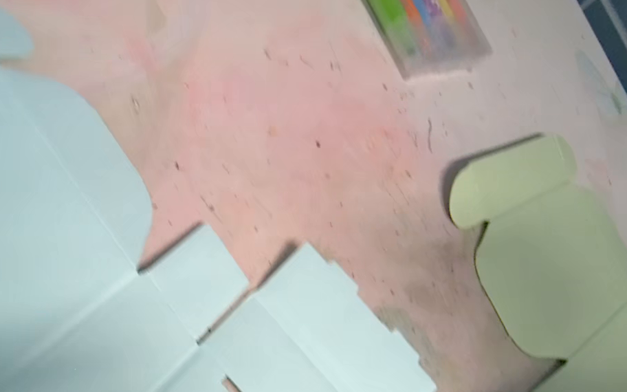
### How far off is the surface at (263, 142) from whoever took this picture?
about 28.6cm

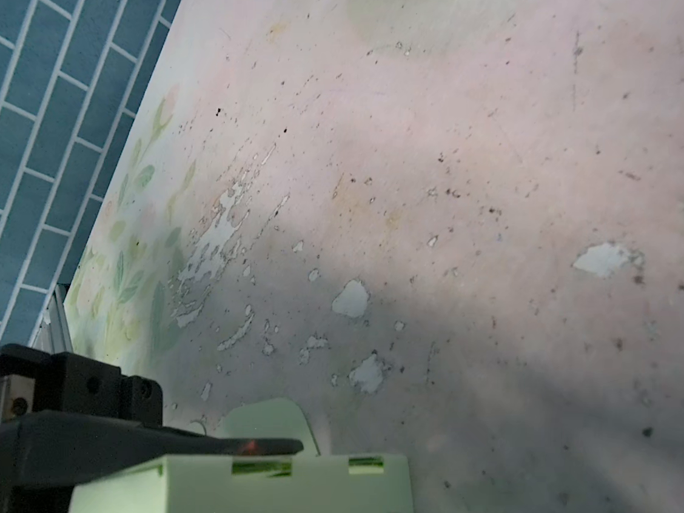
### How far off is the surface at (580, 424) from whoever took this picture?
about 12.1cm

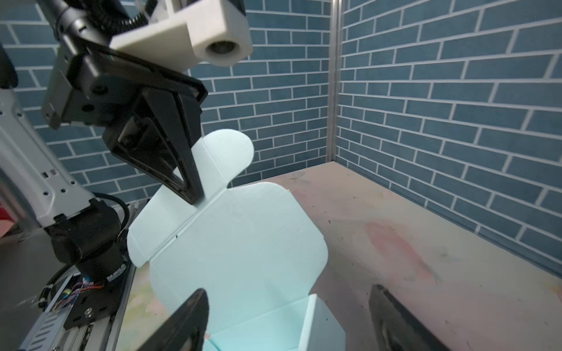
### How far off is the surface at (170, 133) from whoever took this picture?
about 14.2cm

